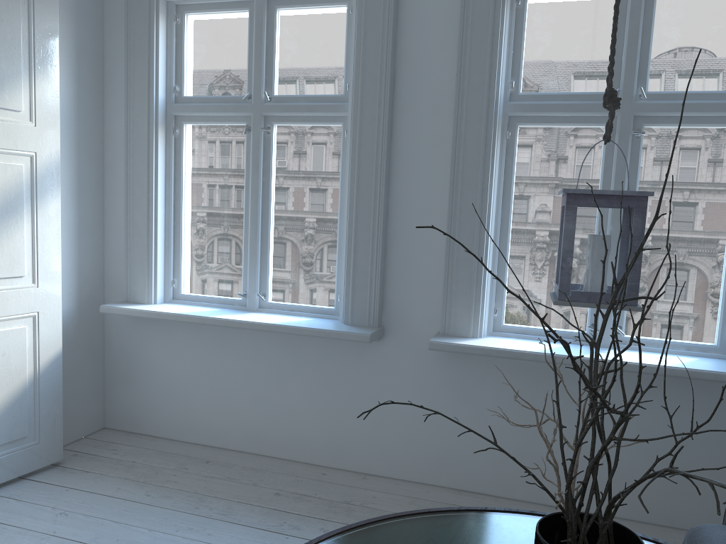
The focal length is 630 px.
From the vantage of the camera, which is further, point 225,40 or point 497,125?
point 225,40

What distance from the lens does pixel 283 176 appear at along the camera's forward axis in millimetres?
3193

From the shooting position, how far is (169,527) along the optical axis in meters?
2.53

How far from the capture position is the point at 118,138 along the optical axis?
337cm

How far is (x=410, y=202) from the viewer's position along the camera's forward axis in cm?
293

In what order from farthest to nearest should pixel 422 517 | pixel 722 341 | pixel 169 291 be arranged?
pixel 169 291 > pixel 722 341 > pixel 422 517

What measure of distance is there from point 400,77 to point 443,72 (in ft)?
0.66

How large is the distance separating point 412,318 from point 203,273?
1.19 metres

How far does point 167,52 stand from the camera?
10.7 ft

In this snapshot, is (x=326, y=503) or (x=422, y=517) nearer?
(x=422, y=517)

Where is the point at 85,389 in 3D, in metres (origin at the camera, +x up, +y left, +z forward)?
(-0.58, 1.51, 3.42)

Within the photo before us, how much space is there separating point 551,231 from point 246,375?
1.68 m

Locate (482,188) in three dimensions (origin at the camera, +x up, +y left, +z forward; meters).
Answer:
(0.42, -0.53, 2.77)

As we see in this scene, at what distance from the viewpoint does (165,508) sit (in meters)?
2.67

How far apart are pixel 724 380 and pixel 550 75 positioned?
1.45 meters

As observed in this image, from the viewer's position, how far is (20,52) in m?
2.68

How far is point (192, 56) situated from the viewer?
3.28 metres

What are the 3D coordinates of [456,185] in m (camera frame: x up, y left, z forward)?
(0.44, -0.42, 2.79)

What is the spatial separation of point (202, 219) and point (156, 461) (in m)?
1.26

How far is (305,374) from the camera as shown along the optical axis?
3177mm

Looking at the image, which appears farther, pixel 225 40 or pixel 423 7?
pixel 225 40

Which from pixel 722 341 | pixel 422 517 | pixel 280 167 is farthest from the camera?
pixel 280 167

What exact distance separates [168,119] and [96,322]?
1.18 m
